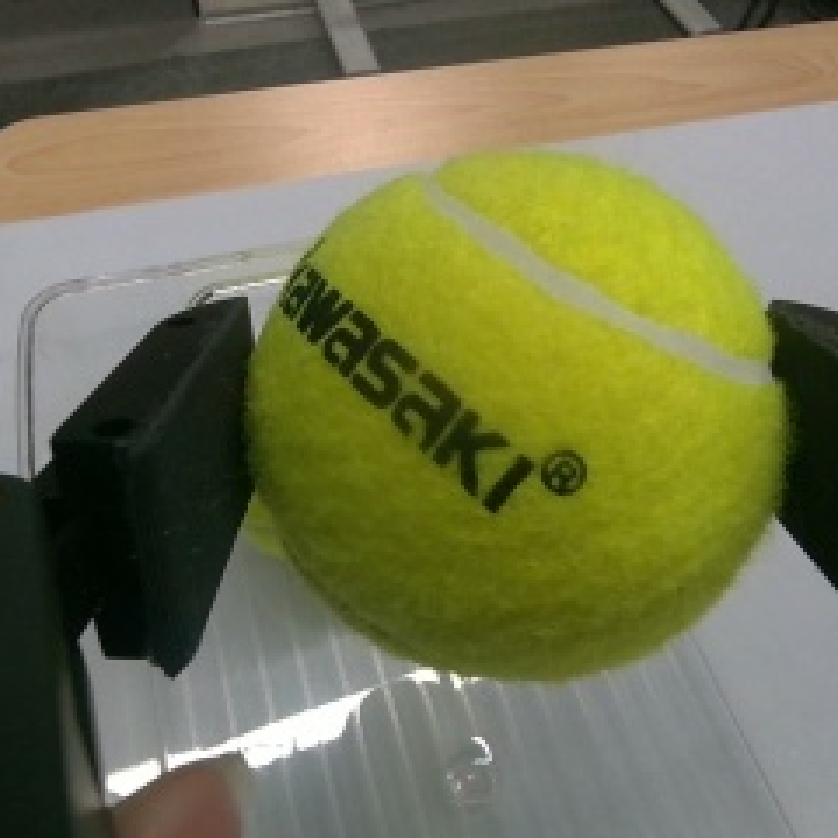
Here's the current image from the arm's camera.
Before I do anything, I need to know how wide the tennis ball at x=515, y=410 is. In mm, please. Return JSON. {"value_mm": 67}
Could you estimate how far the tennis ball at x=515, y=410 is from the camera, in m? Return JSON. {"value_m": 0.081}
